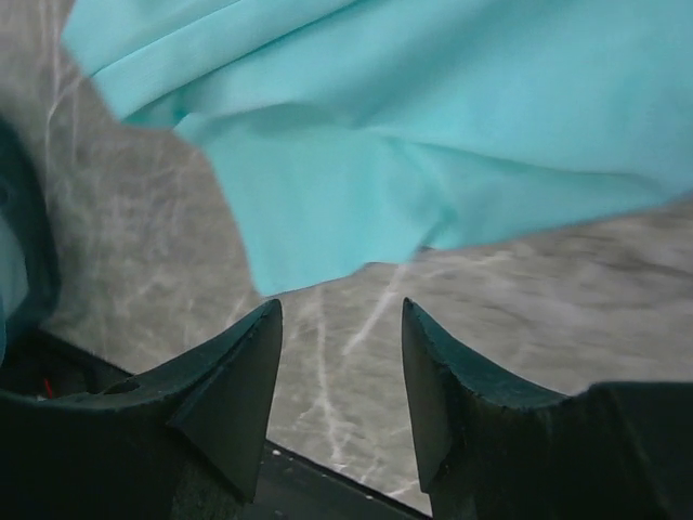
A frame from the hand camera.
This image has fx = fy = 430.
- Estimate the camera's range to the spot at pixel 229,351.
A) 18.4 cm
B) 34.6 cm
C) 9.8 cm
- C)
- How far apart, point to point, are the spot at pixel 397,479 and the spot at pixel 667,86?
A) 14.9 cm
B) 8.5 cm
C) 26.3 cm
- C)
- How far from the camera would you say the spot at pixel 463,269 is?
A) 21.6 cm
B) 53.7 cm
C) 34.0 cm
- A)
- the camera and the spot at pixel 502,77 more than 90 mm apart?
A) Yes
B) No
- A)
